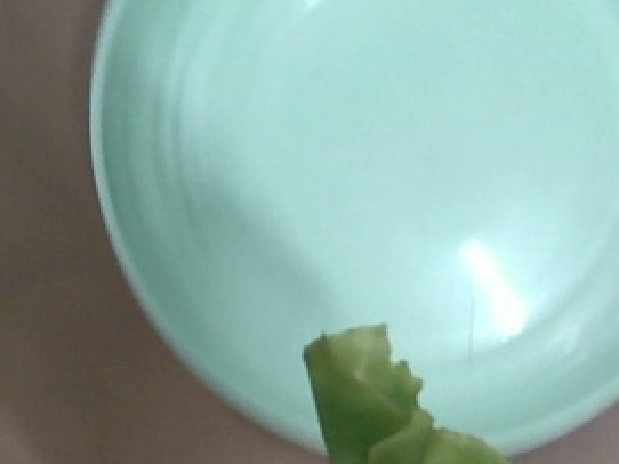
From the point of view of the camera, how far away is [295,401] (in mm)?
276

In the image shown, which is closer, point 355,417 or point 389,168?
point 355,417

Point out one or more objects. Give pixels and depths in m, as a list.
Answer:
- mint-green plate (419, 101): 0.286 m

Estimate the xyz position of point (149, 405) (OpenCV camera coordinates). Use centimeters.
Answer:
(-5.1, 5.7, 29.6)

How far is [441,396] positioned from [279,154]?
0.09 meters

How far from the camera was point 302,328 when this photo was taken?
0.943ft

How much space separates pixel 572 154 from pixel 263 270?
0.354 ft

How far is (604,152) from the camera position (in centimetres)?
28.8

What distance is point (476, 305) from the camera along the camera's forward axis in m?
0.29

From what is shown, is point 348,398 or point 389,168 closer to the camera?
point 348,398

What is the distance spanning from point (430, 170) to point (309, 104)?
0.04 metres

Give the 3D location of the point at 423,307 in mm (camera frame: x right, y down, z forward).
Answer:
(38, 25, 290)

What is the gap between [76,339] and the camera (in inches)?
11.58

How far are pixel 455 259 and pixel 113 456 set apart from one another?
0.13 meters

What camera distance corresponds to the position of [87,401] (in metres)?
0.29

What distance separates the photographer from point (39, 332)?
0.964 feet

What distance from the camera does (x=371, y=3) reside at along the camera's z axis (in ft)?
0.93
